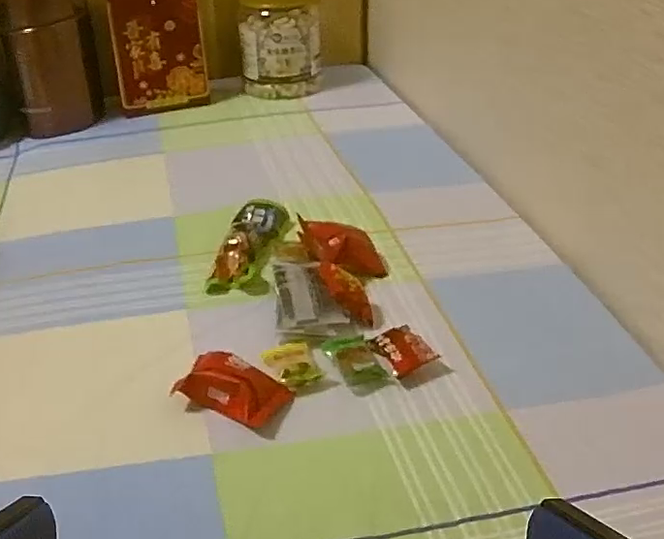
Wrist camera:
Query: From the camera, how far is pixel (390, 310)?
Result: Somewhere near 50.7 cm.
Query: What's the straight distance from pixel (604, 38) over to pixel (20, 332)?
Result: It's about 46.3 cm.
Query: Give the depth of pixel (364, 43) relative to the camera.
Result: Maybe 96.8 cm.
Query: Judge whether pixel (604, 38) lies more than 27 cm away from the camera. Answer yes or no.
Result: Yes
Query: what depth is pixel (533, 134) at
Result: I'd estimate 58.3 cm.
